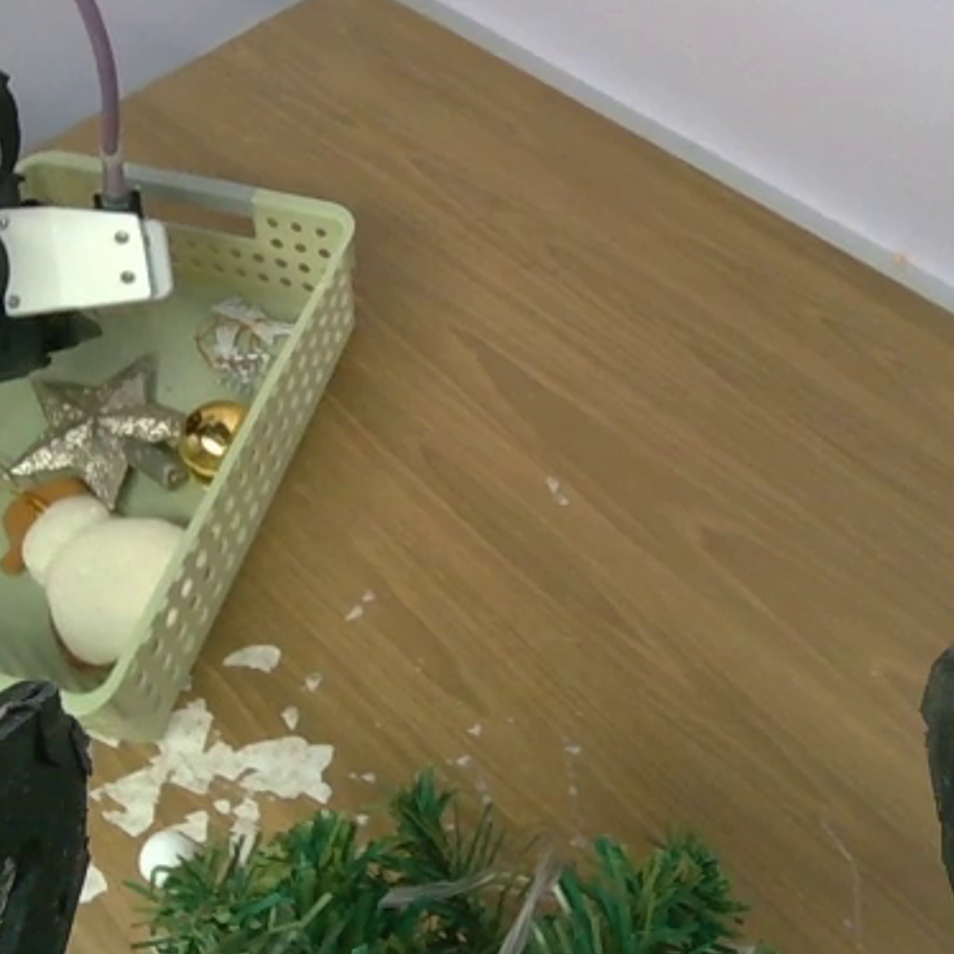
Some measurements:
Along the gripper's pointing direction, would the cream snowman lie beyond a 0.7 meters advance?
no

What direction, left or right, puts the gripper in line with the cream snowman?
left

